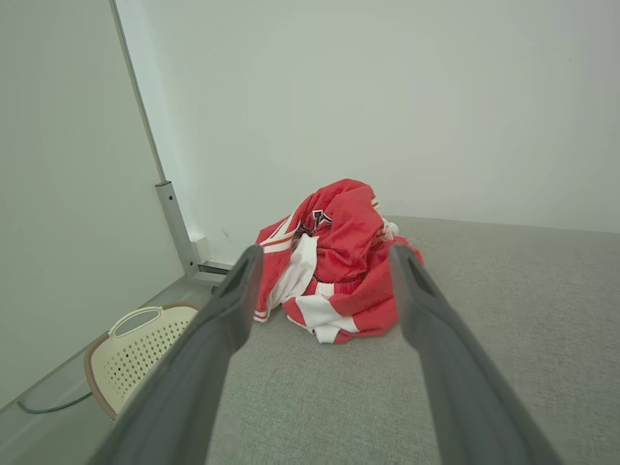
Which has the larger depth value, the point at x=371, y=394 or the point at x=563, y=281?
point at x=563, y=281
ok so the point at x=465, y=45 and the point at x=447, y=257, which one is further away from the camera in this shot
point at x=465, y=45
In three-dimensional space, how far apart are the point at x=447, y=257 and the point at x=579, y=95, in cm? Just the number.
41.1
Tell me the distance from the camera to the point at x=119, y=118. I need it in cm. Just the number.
82.2
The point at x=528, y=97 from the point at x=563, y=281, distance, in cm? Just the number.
39.7
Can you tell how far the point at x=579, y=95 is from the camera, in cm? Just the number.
51.9
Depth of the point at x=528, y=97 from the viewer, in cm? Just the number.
55.5
